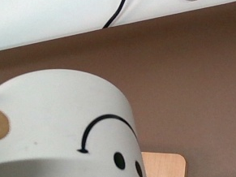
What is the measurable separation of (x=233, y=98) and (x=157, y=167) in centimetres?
13.7

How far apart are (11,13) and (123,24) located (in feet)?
0.772

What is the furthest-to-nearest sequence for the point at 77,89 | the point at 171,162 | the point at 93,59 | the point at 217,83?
1. the point at 93,59
2. the point at 217,83
3. the point at 171,162
4. the point at 77,89

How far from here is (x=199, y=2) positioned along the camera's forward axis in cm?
49.5

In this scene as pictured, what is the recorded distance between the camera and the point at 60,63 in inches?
21.27

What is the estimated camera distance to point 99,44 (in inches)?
20.76

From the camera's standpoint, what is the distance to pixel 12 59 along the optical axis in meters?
0.581

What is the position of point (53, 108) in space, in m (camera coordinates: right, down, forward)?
(-0.029, 0.009, 0.151)

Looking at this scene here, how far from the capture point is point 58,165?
0.137m

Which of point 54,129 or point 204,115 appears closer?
point 54,129

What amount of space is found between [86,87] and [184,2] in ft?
1.269

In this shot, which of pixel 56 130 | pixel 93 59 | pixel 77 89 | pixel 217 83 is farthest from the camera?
pixel 93 59

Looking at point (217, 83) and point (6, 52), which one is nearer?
point (217, 83)

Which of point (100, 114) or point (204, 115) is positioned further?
point (204, 115)

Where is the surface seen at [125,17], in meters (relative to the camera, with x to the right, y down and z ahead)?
(0.013, -0.120, 0.535)

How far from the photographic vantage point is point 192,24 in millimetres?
478

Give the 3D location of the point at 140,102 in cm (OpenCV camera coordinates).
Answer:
(3.2, 2.1, 45.7)

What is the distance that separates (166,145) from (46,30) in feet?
1.021

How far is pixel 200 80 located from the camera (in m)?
0.436

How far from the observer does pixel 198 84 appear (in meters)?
0.436

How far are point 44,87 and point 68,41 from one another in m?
0.403

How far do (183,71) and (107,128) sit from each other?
31.4 centimetres

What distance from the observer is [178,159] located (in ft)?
1.293
